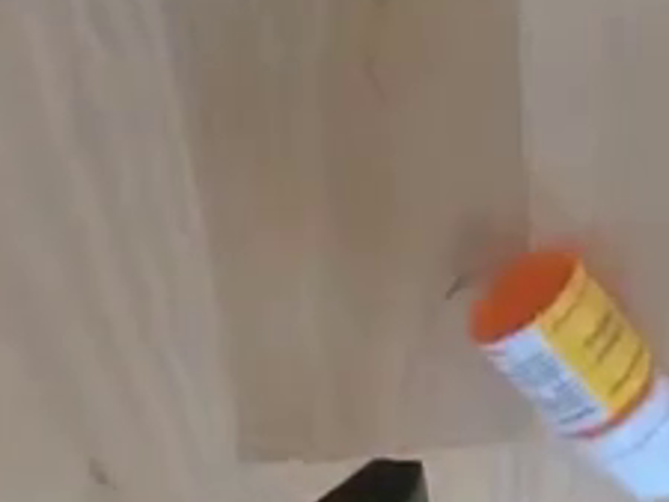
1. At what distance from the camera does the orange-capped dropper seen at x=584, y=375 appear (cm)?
12.9
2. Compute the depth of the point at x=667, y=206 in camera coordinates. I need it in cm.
13.7
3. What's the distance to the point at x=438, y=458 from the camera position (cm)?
15.2
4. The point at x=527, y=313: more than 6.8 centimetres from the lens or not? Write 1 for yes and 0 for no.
1
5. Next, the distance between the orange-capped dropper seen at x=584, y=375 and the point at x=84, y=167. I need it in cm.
7.5
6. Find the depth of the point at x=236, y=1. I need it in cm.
13.3
